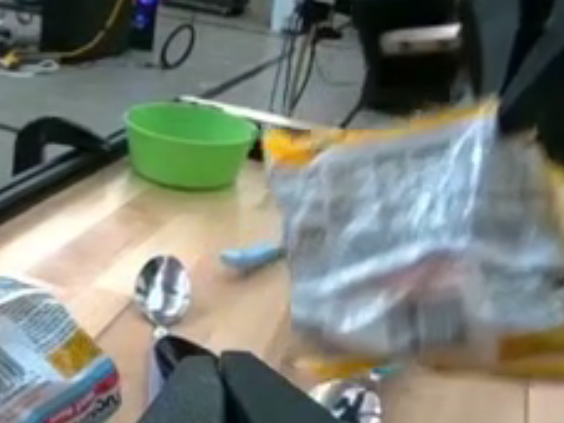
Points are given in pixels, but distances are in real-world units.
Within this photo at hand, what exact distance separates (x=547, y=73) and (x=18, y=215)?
402 millimetres

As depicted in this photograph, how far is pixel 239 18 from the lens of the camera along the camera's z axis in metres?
5.328

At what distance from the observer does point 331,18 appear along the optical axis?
1.329m

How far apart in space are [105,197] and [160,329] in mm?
206

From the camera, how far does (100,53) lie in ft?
14.764

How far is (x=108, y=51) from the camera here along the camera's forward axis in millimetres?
4527

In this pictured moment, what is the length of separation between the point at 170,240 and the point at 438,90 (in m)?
0.257

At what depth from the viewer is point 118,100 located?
12.608ft

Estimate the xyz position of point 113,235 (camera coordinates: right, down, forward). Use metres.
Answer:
(-0.125, 0.017, 0.580)

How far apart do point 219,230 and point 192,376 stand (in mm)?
531

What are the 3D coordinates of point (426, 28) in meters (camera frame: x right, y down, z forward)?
(0.065, -0.085, 0.400)

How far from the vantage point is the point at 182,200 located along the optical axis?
2.195 ft

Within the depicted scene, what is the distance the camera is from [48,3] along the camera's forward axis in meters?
4.125

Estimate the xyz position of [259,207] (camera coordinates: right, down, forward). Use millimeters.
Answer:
(-22, -3, 686)

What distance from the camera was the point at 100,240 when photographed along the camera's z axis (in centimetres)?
57.1

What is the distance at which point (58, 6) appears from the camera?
13.658ft

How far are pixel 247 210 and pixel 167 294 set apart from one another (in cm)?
19.8
